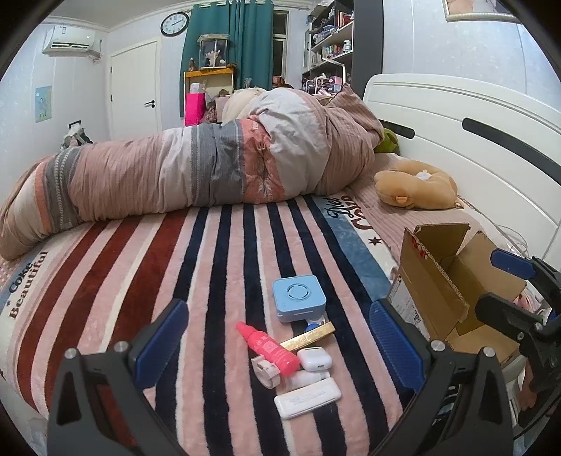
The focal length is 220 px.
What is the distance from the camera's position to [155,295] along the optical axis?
34.7 cm

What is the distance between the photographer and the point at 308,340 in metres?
0.28

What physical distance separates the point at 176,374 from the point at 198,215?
456 mm

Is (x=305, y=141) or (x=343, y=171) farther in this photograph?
(x=343, y=171)

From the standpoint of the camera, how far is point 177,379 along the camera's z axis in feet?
0.75

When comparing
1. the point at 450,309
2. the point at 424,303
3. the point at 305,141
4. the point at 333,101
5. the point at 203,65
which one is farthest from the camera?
the point at 203,65

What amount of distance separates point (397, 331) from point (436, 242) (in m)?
0.29

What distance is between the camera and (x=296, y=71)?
225.4 centimetres

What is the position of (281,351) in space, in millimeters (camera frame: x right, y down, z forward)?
(2, 146, 250)

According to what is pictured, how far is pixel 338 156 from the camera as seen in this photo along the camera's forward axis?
60.2cm

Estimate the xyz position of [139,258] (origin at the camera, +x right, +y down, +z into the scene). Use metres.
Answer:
(-0.326, 0.049, 0.424)

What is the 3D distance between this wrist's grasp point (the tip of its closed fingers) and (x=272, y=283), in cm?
27.7

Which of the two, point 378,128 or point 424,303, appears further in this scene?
point 378,128

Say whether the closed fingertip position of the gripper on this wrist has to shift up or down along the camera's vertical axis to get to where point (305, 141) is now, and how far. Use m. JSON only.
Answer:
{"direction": "up", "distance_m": 0.297}

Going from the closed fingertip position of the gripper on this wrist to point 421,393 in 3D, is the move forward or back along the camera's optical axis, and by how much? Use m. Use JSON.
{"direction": "back", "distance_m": 0.088}

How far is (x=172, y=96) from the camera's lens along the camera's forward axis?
217.7cm

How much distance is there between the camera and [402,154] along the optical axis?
36.27 inches

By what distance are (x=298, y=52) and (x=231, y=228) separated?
9.545ft

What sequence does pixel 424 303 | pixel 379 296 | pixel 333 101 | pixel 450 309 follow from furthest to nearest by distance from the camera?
pixel 333 101 > pixel 379 296 > pixel 424 303 > pixel 450 309

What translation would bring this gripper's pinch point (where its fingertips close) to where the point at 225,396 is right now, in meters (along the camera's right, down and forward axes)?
(-0.070, 0.174, 0.090)

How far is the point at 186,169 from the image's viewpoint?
523 mm

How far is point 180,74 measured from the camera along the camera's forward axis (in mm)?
1964

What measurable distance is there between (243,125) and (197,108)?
6.711 feet

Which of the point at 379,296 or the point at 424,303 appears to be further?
the point at 379,296

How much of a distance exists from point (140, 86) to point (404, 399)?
3.60 metres

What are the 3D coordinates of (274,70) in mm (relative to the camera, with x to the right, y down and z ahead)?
(-76, -2234, 2239)

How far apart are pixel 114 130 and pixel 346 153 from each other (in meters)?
3.38
